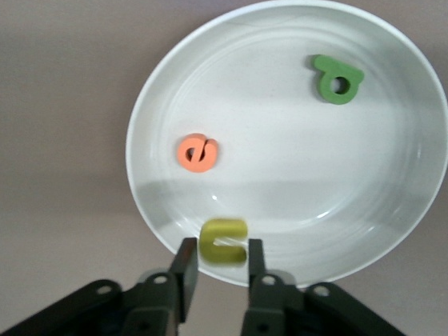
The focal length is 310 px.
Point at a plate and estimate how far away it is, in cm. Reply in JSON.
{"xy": [328, 182], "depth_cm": 22.1}
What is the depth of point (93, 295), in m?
0.106
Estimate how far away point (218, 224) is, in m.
0.148
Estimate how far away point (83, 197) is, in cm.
22.8
